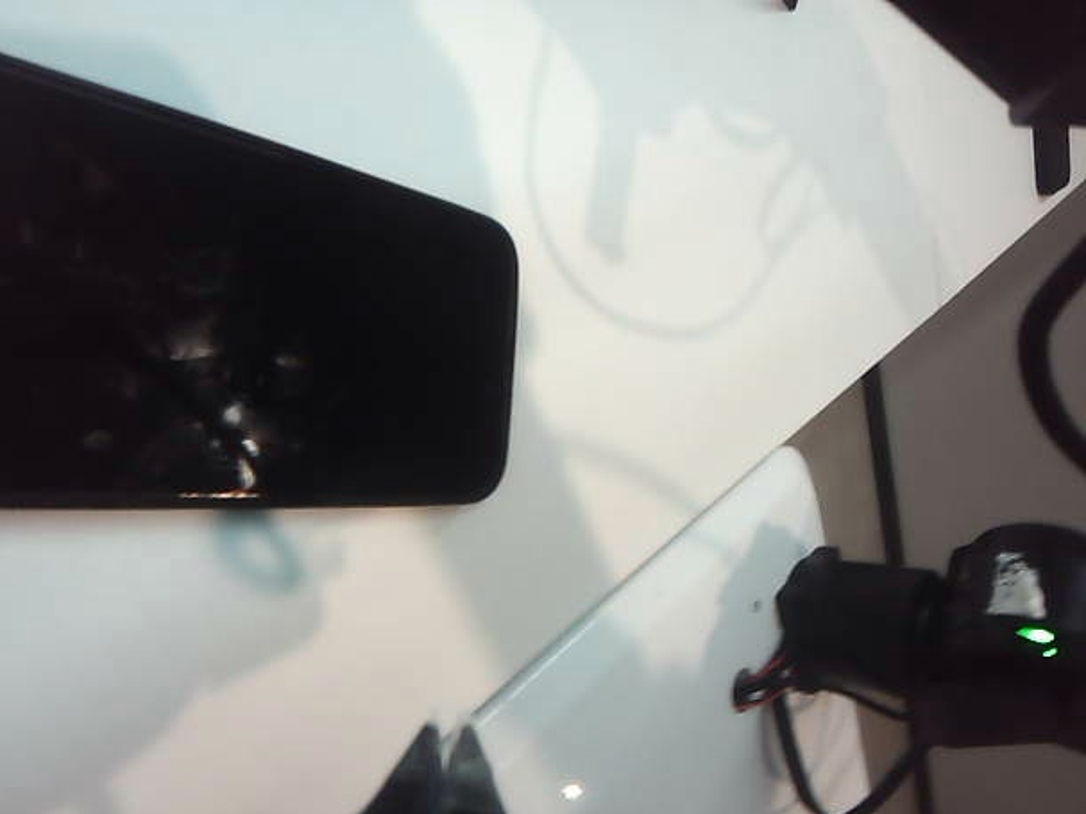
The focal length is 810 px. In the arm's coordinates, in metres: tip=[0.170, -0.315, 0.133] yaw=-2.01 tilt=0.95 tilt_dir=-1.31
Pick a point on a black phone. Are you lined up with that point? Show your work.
Black phone: pixel (212, 313)
Where the gripper would land if it went straight down: (105, 625)
Error right in the picture ≈ 0.013 m
Error up in the picture ≈ 0.065 m
Picture right, in the arm's axes = (cos(yaw), sin(yaw)) = (cos(-2.01), sin(-2.01)) = (-0.425, -0.905)
Picture up, in the arm's axes = (-sin(yaw), cos(yaw)) = (0.905, -0.425)
Move = error right × picture right + error up × picture up = 0.013 × (-0.425, -0.905) + 0.065 × (0.905, -0.425) = (0.053, -0.039) m
Target = tip + move = (0.170, -0.315) + (0.053, -0.039) = (0.223, -0.354) m
Distance to move = √(0.053² + (-0.039)²) = 0.066 m
Lined up (within 0.02 m)? 0.066 ≥ 0.02, so no
